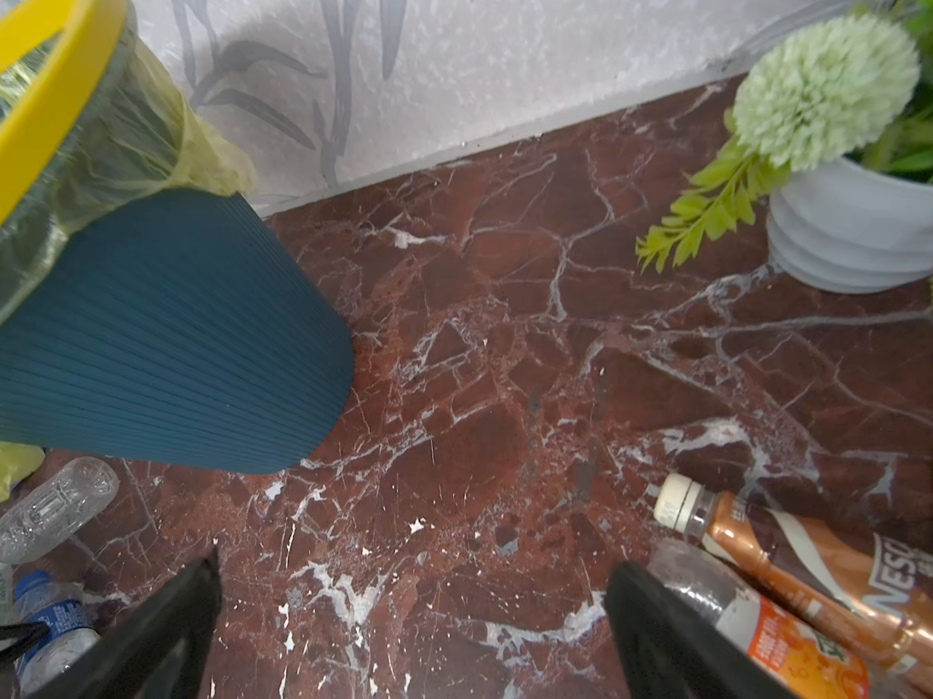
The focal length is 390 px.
| L/R of the brown bottle at pixel x=859, y=586 w.r.t. gripper | right |
| jaw tips to the brown bottle at pixel x=859, y=586 forward along the gripper's pointing direction | 6 centimeters |
| Vertical end effector aim correction toward the brown bottle at pixel x=859, y=586 (wrist cam) | down |
